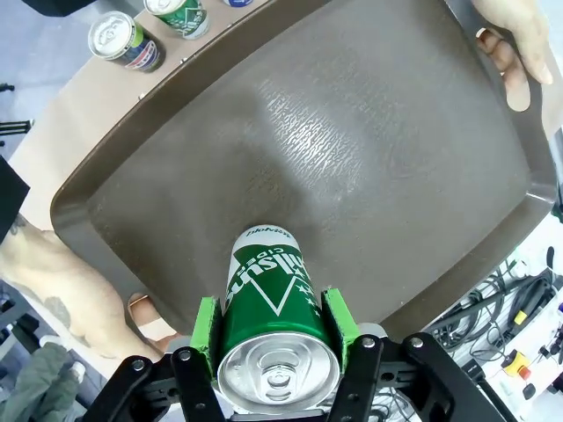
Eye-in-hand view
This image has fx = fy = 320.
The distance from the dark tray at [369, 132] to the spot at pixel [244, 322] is 7.2 inches.
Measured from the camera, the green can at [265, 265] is 6.9 inches away.
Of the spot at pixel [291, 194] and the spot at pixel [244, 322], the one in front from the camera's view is the spot at pixel [244, 322].
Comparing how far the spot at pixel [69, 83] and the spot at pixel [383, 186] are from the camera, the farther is the spot at pixel [69, 83].
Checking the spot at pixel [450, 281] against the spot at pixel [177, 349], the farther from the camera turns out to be the spot at pixel [450, 281].
